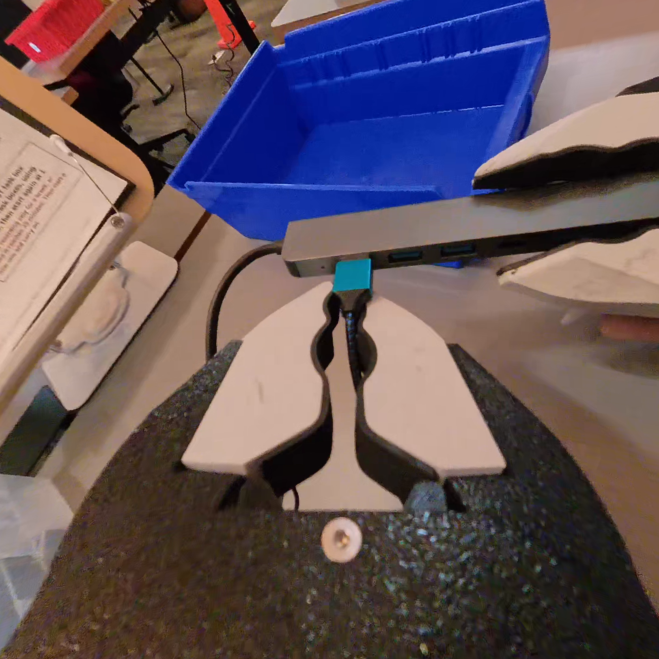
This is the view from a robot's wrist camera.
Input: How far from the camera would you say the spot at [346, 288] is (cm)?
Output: 11.2 centimetres
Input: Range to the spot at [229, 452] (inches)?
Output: 2.7 inches
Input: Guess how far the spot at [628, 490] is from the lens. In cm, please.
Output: 16.8 centimetres
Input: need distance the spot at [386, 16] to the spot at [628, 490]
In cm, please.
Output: 40.3 centimetres
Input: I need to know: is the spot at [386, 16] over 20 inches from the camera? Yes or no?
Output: no
